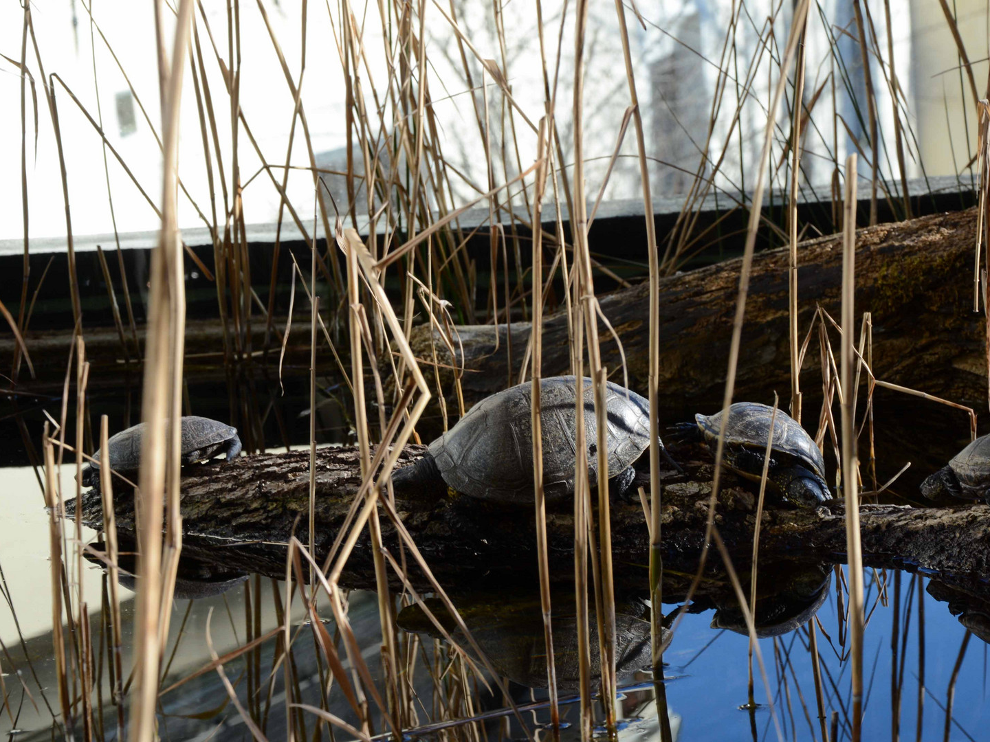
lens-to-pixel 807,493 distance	1.72 metres
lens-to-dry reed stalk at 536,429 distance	1.17 metres
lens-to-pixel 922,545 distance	1.62 metres
